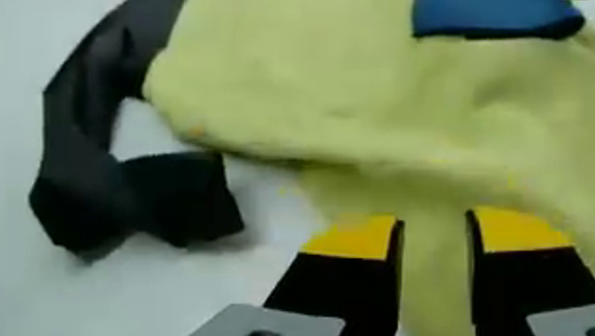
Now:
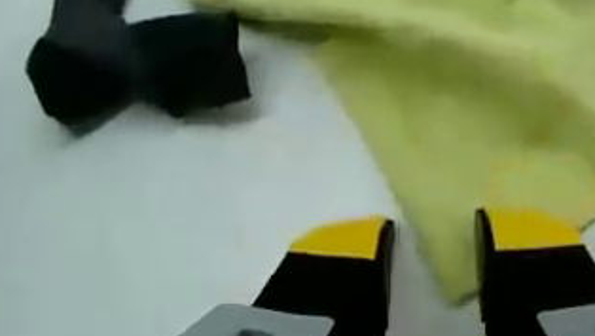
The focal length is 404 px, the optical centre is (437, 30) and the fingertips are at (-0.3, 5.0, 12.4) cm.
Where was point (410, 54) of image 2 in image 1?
[386, 180]
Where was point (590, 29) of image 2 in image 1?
[556, 127]
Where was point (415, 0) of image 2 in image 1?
[384, 124]
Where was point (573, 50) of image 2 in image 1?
[541, 153]
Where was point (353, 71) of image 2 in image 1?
[336, 193]
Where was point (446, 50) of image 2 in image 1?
[419, 177]
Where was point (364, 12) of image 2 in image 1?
[338, 148]
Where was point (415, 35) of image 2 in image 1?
[388, 167]
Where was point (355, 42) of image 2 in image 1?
[333, 171]
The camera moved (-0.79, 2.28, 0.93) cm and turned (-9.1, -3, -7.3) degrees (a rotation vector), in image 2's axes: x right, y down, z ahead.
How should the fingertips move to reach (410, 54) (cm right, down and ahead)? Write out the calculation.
Same point in image 1: (386, 180)
Lens distortion: too large to triangulate
Depth ≈ 14.6 cm
Right of the camera = (x - centre x) × depth / focal length = (410 - 437) × 14.6 / 404 = -1.0 cm
Down from the camera = (y - centre y) × depth / focal length = (54 - 30) × 14.6 / 404 = 0.9 cm
From the fingertips = (right, down, depth) - fingertips = (-1.0, 0.9, 14.6) - (-0.3, 5.0, 12.4) = (-0.7, -4.1, 2.2) cm
Would the fingertips close on that exact spot? no
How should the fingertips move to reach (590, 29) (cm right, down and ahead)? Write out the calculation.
Same point in image 1: (556, 127)
Lens distortion: too large to triangulate
Depth ≈ 16.6 cm
Right of the camera ≈ 6.6 cm
Down from the camera ≈ 0.0 cm
From the fingertips = (right, down, depth) - fingertips = (6.6, 0.0, 16.6) - (-0.3, 5.0, 12.4) = (6.9, -5.0, 4.2) cm
Would the fingertips close on that exact spot? no
